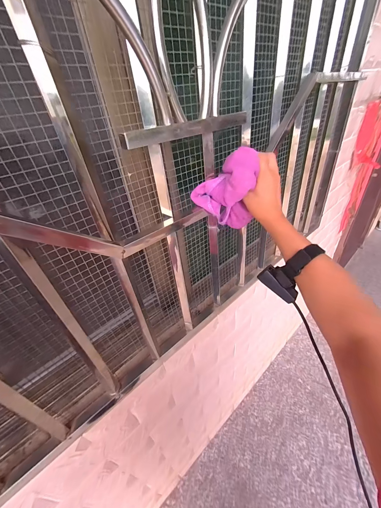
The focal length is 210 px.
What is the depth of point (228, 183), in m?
0.361
